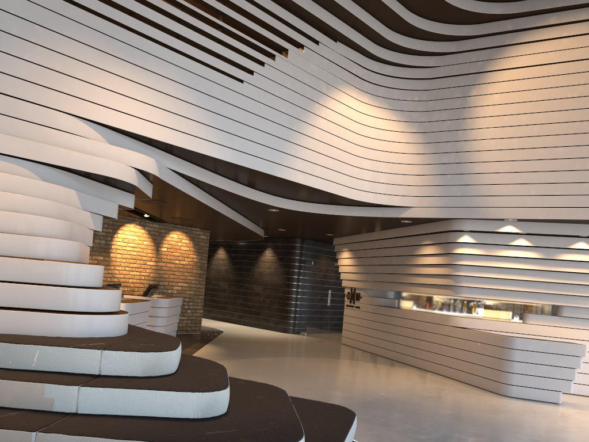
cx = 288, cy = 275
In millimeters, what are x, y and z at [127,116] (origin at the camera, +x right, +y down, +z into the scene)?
(-1704, -1690, 5380)

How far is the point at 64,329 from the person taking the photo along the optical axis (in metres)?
3.56

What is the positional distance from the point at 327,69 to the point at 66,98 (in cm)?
418

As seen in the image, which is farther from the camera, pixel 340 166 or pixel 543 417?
pixel 340 166

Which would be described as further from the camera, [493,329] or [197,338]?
[197,338]

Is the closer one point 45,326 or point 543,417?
point 45,326

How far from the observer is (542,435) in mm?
5559

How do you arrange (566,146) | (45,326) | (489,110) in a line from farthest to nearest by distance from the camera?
(489,110), (566,146), (45,326)

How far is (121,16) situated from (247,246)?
10.4 m

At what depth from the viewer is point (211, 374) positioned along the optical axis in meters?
3.60

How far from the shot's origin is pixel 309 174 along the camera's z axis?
7558 mm

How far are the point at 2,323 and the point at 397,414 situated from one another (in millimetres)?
4296

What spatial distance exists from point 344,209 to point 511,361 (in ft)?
12.1

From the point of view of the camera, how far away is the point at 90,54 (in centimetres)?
505

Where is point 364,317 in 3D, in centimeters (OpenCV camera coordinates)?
(179, 97, 1186)

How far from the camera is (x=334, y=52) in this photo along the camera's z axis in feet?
25.6

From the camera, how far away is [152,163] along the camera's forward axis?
5.72 m

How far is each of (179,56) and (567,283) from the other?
6.87 meters

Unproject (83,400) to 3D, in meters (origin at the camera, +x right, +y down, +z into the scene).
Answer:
(-1.19, 0.73, 2.96)

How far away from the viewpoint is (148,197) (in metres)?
6.40

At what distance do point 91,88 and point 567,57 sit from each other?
263 inches

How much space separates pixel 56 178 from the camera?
4.92m

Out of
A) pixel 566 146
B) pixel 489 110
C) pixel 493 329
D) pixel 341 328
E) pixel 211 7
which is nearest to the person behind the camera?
pixel 211 7
